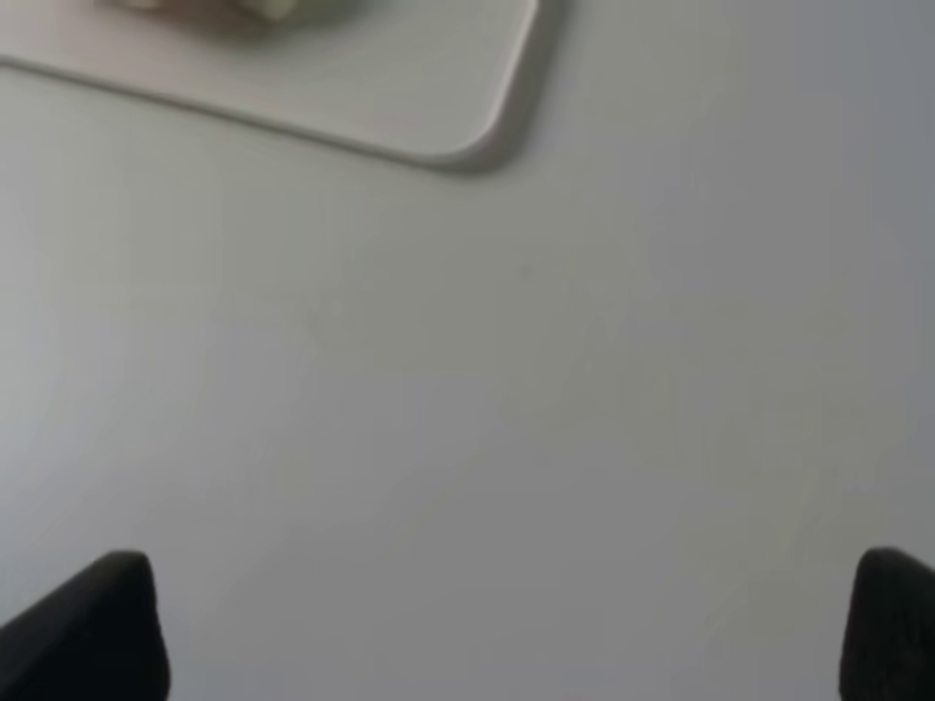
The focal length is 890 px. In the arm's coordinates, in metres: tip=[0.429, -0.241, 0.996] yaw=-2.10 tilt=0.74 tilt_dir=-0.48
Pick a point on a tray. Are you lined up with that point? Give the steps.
Tray: pixel (440, 111)
Where the gripper would land if it went straight down: (485, 639)
Gap right in the picture ≈ -0.019 m
Gap up in the picture ≈ 0.262 m
Picture right, in the arm's axes = (cos(yaw), sin(yaw)) = (cos(-2.10), sin(-2.10)) = (-0.505, -0.863)
Picture up, in the arm's axes = (-sin(yaw), cos(yaw)) = (0.863, -0.505)
Move = gap right × picture right + gap up × picture up = -0.019 × (-0.505, -0.863) + 0.262 × (0.863, -0.505) = (0.236, -0.116) m
Goal = tip + move = (0.429, -0.241) + (0.236, -0.116) = (0.665, -0.357) m
Length of the move = √(0.236² + (-0.116)²) = 0.263 m
Lined up (within 0.02 m)? 0.263 ≥ 0.02, so no
